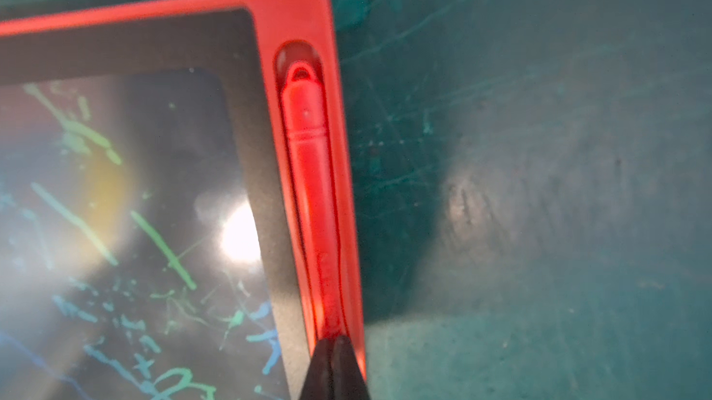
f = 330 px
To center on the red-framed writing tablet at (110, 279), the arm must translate left.
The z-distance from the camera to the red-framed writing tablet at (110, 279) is 95 mm.
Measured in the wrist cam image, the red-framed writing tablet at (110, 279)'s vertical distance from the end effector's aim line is 20 mm up.
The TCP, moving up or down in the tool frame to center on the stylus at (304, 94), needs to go 72 mm up.
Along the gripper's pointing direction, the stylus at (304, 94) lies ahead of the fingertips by 6 mm.
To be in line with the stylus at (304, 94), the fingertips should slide 5 mm left.
